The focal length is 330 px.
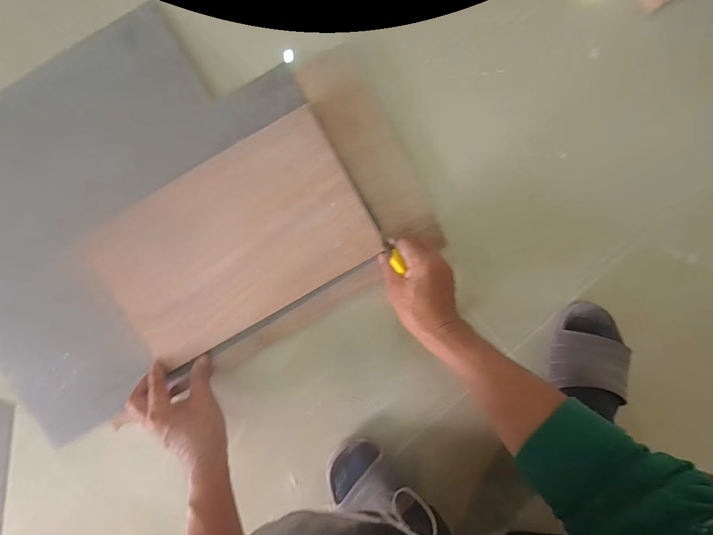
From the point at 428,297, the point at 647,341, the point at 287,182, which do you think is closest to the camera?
the point at 428,297

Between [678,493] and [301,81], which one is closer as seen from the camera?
[678,493]

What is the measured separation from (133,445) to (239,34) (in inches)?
23.24

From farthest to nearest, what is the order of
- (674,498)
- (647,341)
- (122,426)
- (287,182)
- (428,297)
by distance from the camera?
(647,341)
(122,426)
(287,182)
(428,297)
(674,498)

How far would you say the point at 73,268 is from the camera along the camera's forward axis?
41.6cm

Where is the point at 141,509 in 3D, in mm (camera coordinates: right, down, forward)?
(-320, 362, 493)

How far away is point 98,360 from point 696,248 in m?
0.94

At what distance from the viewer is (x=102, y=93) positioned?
409 mm

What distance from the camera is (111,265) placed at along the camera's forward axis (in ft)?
1.36

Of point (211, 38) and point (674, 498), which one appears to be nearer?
point (674, 498)

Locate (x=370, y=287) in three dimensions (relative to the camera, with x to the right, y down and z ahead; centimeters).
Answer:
(1.9, 2.8, 46.0)

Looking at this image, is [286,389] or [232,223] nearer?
[232,223]

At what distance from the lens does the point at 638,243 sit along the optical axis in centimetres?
62.8

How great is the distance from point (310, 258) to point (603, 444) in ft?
1.12

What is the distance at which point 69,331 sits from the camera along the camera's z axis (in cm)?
43.5

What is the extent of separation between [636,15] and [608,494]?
57.5 centimetres

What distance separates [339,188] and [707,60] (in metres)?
0.61

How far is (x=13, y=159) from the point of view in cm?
41.8

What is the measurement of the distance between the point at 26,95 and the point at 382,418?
63.0 cm

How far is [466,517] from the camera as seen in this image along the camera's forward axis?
0.49 m

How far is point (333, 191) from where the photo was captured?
1.373 ft

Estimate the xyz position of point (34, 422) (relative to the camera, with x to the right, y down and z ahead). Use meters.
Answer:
(-0.450, 0.217, 0.462)

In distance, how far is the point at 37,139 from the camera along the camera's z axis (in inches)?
16.49
